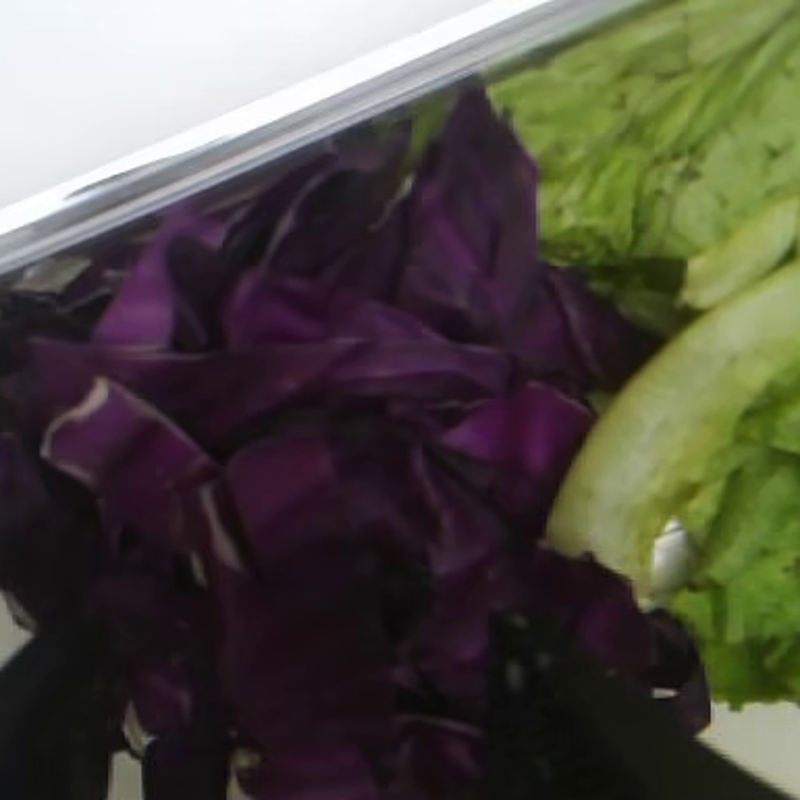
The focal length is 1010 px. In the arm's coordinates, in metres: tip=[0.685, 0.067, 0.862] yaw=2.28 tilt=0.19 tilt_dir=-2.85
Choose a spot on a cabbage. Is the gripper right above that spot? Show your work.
Cabbage: pixel (310, 460)
Where the gripper would land: (282, 611)
Gap right in the image ≈ 0.003 m
Gap up in the image ≈ 0.022 m
Image right, in the arm's axes = (cos(yaw), sin(yaw)) = (cos(2.28), sin(2.28)) = (-0.651, 0.759)
Image up, in the arm's axes = (-sin(yaw), cos(yaw)) = (-0.759, -0.651)
Move = gap right × image right + gap up × image up = 0.003 × (-0.651, 0.759) + 0.022 × (-0.759, -0.651) = (-0.019, -0.012) m
New position = tip + move = (0.685, 0.067) + (-0.019, -0.012) = (0.666, 0.055) m
Distance to move = √((-0.019)² + (-0.012)²) = 0.022 m
Lined up (within 0.02 m)? 0.022 ≥ 0.02, so no
